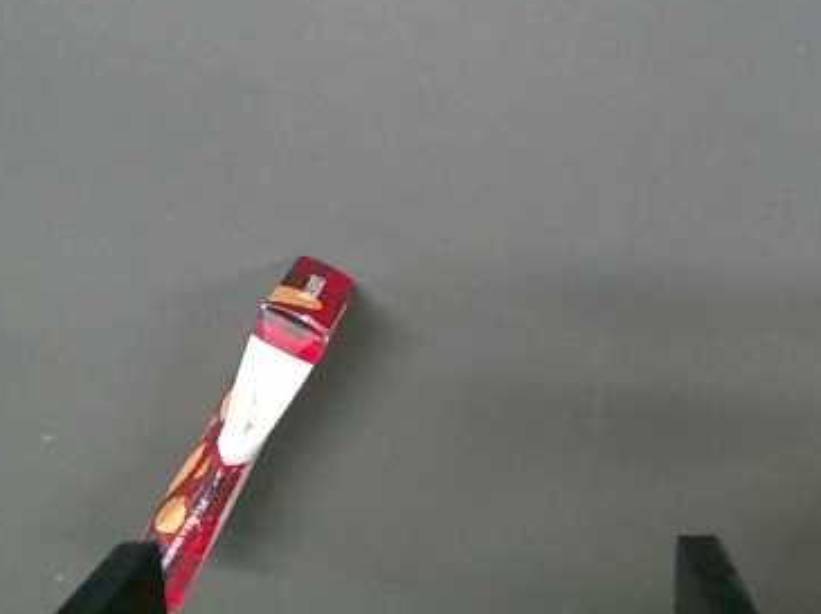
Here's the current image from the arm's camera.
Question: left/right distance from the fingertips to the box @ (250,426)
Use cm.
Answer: 11.3 cm left

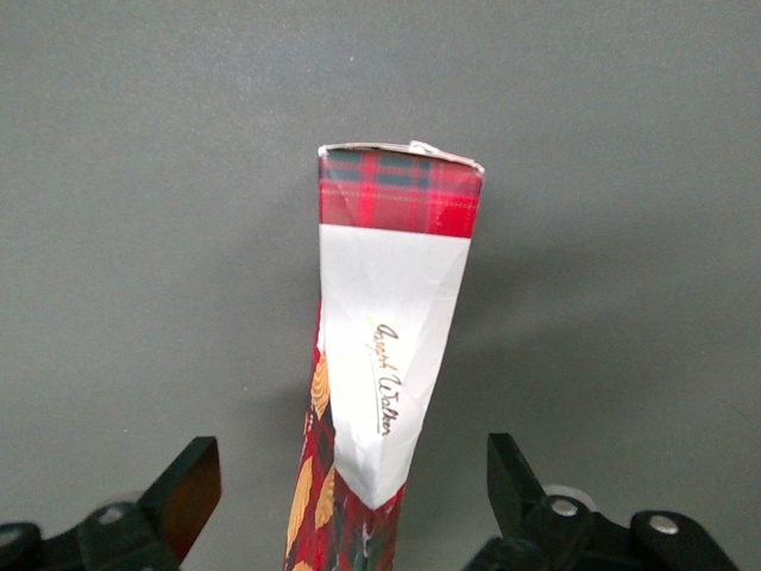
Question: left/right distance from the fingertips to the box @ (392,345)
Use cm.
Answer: 1.4 cm right

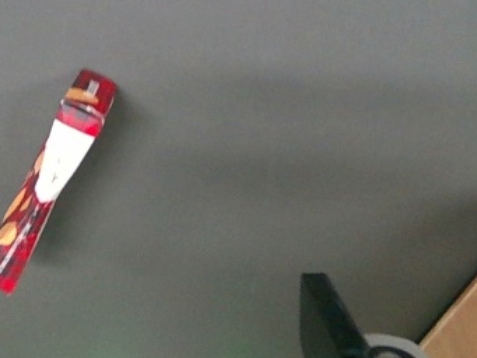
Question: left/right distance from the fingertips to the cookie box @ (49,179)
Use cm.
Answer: 9.8 cm left

